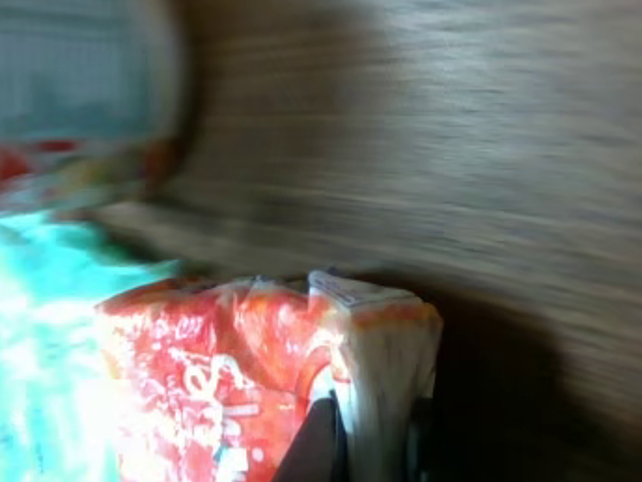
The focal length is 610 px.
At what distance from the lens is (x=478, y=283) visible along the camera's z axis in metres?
0.10

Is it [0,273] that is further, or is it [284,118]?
[0,273]

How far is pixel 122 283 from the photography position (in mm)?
150

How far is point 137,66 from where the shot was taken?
129 mm

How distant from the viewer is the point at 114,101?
128mm

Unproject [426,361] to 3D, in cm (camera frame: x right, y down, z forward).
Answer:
(1.6, 1.8, 9.1)

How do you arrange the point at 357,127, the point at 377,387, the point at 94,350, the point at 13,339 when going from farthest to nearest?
the point at 13,339 > the point at 94,350 > the point at 357,127 > the point at 377,387

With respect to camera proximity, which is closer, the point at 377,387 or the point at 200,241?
the point at 377,387

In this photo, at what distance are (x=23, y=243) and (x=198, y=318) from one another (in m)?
0.09

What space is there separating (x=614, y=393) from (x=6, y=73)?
114mm

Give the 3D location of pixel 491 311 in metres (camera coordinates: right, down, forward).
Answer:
(0.028, 0.011, 0.096)

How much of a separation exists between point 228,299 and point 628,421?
71 millimetres

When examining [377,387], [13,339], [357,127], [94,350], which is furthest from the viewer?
[13,339]

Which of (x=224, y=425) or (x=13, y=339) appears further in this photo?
(x=13, y=339)

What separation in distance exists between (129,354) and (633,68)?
0.361ft

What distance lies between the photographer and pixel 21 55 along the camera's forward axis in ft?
0.37

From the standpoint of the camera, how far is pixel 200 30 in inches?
5.58

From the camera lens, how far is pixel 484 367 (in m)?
0.10

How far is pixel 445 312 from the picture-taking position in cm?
10.2

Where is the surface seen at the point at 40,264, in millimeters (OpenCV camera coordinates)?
(-74, 6, 169)

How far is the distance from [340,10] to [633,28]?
5.4 cm

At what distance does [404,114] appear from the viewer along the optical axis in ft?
0.34

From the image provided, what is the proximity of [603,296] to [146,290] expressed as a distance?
0.10 meters
